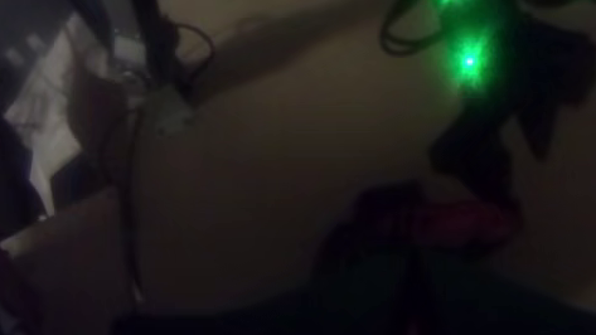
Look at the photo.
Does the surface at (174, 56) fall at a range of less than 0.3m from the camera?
No.
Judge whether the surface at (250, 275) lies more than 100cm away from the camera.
No.
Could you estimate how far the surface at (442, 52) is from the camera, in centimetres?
50.1
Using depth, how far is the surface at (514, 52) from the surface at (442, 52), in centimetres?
26.9
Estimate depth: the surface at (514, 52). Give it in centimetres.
24.5
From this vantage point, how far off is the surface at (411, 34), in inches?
20.7
